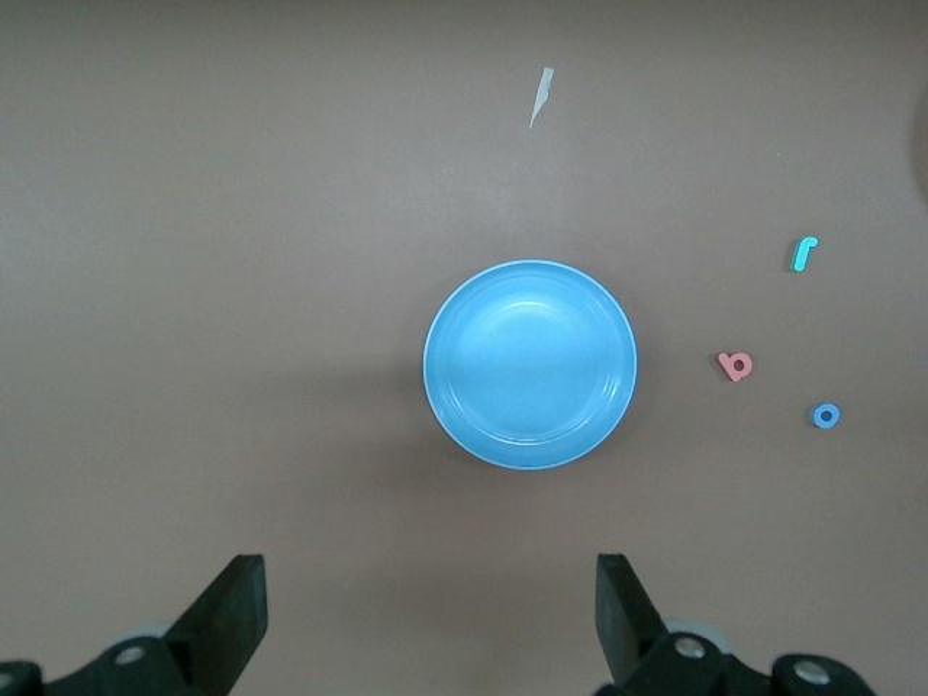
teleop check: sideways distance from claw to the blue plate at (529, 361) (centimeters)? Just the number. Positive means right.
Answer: 6.9
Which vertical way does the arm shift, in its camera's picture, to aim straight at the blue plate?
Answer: up
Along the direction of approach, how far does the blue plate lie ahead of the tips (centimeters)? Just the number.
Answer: 37.9
